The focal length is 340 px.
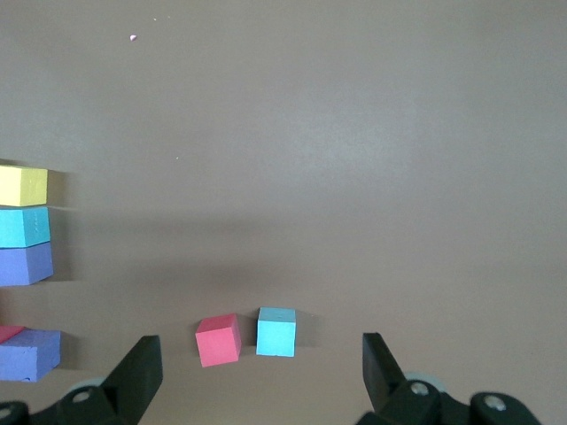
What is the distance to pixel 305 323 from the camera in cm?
60.7

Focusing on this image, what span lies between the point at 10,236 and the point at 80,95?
0.248m

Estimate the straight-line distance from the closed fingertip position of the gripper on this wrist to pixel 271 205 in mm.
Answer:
424

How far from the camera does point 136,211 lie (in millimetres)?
580

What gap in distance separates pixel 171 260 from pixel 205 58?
1.119 ft

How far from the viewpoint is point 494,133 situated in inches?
22.52

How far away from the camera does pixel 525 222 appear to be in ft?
1.936

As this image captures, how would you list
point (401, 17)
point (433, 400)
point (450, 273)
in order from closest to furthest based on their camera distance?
point (433, 400) < point (401, 17) < point (450, 273)

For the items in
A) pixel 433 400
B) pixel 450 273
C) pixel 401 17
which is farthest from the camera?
pixel 450 273

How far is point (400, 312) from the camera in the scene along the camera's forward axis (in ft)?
1.991

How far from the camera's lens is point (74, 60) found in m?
0.549

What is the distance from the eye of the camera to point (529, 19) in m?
0.552

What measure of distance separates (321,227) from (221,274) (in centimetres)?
19.1

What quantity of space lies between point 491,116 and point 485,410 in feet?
1.963

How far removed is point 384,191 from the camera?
0.581 metres

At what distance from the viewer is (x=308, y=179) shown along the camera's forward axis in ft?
1.894

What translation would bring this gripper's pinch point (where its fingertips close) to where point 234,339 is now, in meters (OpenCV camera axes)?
(-0.072, 0.144, 0.392)

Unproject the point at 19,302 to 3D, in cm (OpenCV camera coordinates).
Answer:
(-46.8, 15.5, 59.6)

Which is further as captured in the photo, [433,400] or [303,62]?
[303,62]

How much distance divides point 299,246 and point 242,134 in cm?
21.2

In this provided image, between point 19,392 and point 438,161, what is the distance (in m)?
0.846

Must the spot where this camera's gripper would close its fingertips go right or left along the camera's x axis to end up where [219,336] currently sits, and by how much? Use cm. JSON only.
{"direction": "left", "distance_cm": 9.6}

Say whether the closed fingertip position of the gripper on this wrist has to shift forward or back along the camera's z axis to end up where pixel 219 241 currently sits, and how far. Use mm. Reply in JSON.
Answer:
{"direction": "forward", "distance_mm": 424}

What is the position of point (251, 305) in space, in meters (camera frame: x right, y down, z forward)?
(-0.060, 0.161, 0.602)

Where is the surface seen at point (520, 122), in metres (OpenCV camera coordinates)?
(0.395, -0.154, 0.570)

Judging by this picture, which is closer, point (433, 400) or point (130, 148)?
point (433, 400)
